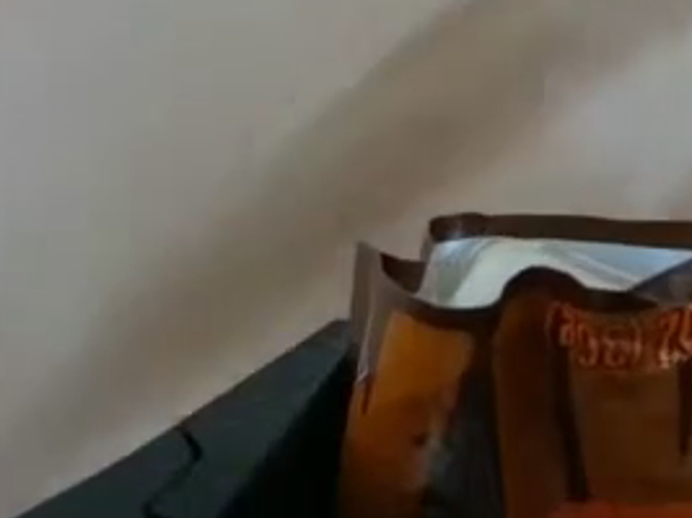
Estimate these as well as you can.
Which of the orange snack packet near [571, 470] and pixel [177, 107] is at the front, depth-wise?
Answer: orange snack packet near [571, 470]
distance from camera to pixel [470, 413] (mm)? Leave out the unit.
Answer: 79
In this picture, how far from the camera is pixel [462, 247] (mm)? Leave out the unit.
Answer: 86
